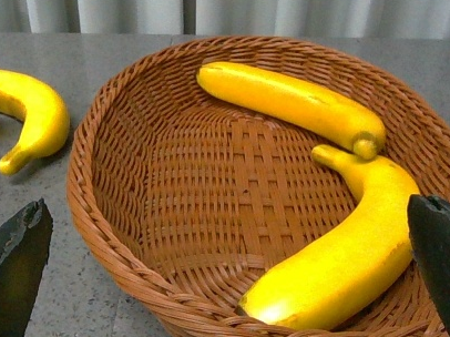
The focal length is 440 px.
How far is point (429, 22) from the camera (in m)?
0.641
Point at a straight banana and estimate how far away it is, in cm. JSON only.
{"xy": [290, 102], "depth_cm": 38.2}
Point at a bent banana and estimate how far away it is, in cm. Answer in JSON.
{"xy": [346, 253], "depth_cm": 22.9}
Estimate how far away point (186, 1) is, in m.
0.647
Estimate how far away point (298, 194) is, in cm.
32.3
